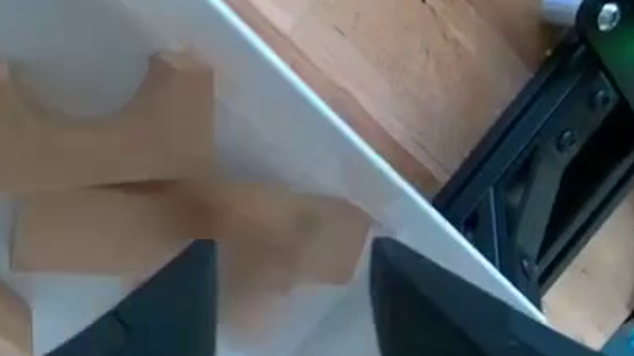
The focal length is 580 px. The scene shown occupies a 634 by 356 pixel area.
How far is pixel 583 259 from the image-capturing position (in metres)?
0.322

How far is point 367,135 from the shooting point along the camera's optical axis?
224mm

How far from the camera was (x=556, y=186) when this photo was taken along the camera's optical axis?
0.240 meters

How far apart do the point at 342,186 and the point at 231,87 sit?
5.6cm

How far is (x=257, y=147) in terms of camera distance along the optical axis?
7.73 inches

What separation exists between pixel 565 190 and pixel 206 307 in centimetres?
22.1

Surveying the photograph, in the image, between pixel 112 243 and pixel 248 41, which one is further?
pixel 112 243

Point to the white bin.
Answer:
[197, 20]

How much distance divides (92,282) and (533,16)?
20.0 centimetres

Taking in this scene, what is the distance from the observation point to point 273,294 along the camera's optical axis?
8.44 inches

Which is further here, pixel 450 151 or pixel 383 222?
pixel 450 151

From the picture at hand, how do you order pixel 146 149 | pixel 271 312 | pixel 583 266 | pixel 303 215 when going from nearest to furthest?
pixel 146 149
pixel 303 215
pixel 271 312
pixel 583 266

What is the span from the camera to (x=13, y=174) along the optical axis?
0.126m

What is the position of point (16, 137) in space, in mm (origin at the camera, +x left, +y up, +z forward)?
(69, 9, 123)

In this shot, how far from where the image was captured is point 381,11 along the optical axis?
206 millimetres

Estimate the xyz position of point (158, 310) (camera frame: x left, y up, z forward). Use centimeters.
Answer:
(2.1, -1.7, 7.3)

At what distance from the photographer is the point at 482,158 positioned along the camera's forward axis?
9.80 inches
